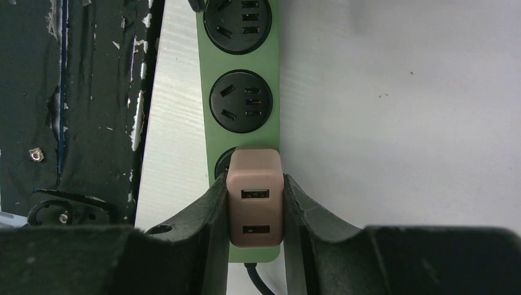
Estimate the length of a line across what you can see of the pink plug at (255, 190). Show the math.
Physical size ≈ 4.9 cm
Opposite edges: (255, 149), (255, 247)
Size in pixels = 247 - 149 = 98 px
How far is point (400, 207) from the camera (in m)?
0.200
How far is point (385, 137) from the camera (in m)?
0.188
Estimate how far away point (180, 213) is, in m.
0.090
